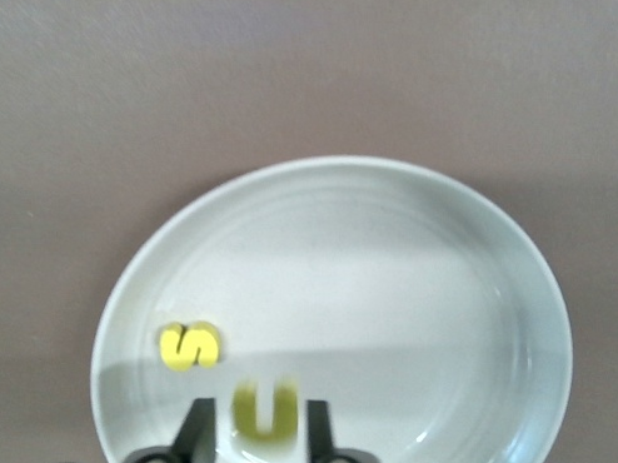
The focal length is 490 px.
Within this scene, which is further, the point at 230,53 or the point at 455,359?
the point at 455,359

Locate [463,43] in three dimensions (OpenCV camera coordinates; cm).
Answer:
(6.0, -7.4, 19.4)

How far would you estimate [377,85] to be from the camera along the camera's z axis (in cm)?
19.5

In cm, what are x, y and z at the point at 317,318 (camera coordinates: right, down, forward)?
(0.3, 3.8, 21.2)

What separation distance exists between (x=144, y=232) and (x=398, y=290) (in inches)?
4.37

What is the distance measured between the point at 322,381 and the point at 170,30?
159 millimetres

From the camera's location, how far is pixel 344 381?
22.0 centimetres

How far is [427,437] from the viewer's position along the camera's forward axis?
0.757ft

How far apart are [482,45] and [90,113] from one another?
0.156 m

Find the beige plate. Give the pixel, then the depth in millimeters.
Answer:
(418, 278), 211 millimeters

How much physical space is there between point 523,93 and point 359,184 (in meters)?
0.078

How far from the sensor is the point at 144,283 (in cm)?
18.8

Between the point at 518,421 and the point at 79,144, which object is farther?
the point at 518,421

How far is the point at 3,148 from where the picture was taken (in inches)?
7.37

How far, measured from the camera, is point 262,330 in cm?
21.1

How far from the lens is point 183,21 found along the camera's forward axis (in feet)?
0.601

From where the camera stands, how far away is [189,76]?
18.8 centimetres
